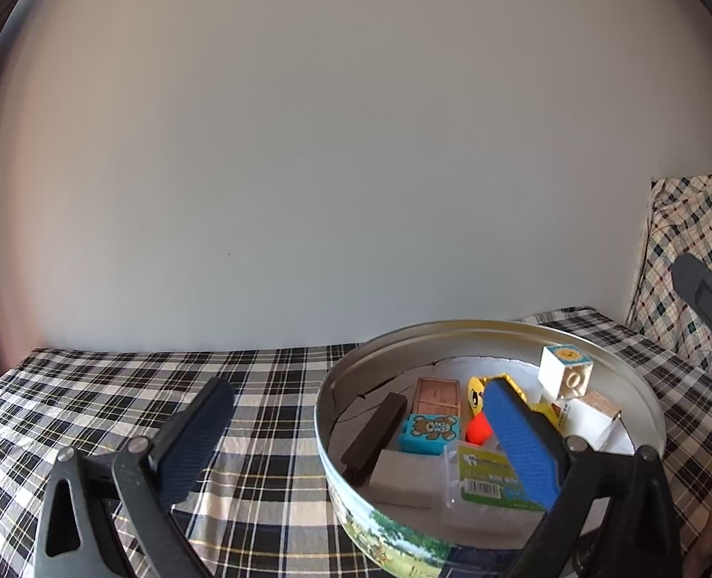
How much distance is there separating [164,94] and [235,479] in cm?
47.4

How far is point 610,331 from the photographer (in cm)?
36.1

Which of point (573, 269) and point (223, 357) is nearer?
point (223, 357)

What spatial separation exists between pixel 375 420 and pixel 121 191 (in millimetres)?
450

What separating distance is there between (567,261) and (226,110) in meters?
0.582

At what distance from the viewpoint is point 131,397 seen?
0.268 metres

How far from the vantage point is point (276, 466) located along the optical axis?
19.9cm

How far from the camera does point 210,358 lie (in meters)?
0.375

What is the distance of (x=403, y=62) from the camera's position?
0.317 meters

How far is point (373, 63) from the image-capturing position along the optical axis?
31.6cm

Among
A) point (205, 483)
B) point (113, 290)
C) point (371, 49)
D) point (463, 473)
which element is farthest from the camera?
point (113, 290)

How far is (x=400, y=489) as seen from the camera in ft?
0.485

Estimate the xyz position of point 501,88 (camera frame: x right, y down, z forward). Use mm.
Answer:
(217, -302, 335)

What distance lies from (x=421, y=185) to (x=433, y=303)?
0.165 meters

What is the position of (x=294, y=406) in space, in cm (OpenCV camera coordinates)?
(-6.1, 11.7, 27.7)

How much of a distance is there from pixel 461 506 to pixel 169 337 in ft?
1.414

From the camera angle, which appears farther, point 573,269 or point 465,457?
point 573,269

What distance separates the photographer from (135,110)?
11.58 inches

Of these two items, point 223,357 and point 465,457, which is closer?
point 465,457

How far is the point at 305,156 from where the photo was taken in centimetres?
34.8

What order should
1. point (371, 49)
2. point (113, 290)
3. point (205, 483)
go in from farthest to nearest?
point (113, 290) → point (371, 49) → point (205, 483)

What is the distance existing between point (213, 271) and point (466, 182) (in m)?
0.365

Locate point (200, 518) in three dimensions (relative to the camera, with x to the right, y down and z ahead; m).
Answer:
(-0.106, 0.156, 0.139)
